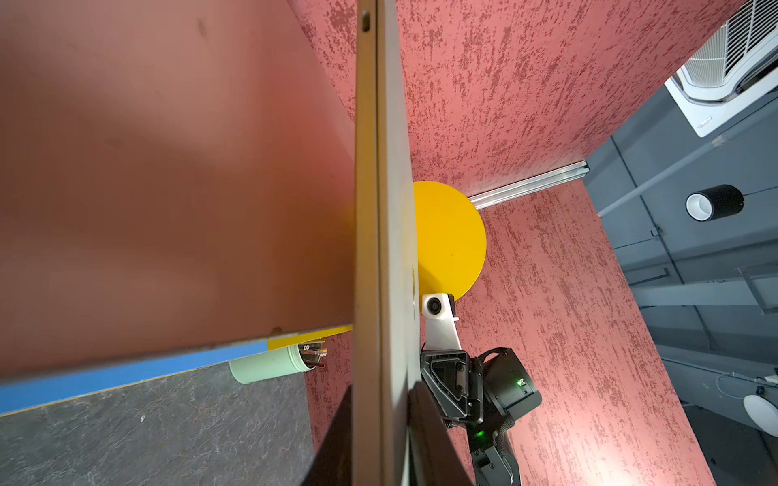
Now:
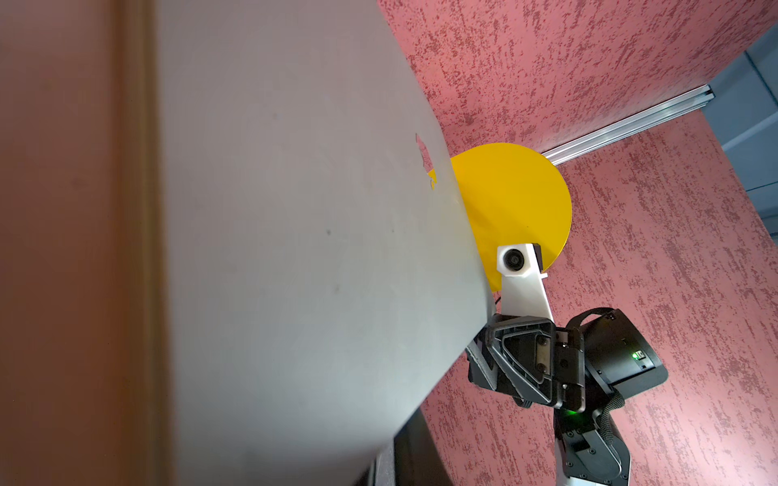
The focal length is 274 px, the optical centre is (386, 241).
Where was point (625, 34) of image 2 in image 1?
[526, 112]
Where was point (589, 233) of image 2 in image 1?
[504, 269]
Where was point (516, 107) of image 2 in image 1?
[448, 155]
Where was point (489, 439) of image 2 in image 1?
hidden
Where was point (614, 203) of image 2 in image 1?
[523, 245]
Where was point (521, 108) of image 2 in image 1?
[452, 156]
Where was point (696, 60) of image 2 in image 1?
[576, 142]
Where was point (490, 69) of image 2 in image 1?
[426, 120]
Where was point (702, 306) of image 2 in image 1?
[584, 334]
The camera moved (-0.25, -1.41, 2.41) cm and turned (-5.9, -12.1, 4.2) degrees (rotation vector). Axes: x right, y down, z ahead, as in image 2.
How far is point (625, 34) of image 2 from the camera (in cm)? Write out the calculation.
In image 1: (526, 112)
Lens distortion: small, but non-square pixels can throw off triangulation
Estimated depth ≈ 36.5 cm
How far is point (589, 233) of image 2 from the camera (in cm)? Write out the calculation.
In image 1: (504, 269)
Lens distortion: small
With the camera's turn undone = (504, 269) rotated by (5.9, 12.1, -4.2) degrees = (581, 230)
Shift in x = 581 − 589 = -8 px, too small to triangulate
Estimated depth ≈ 69.4 cm
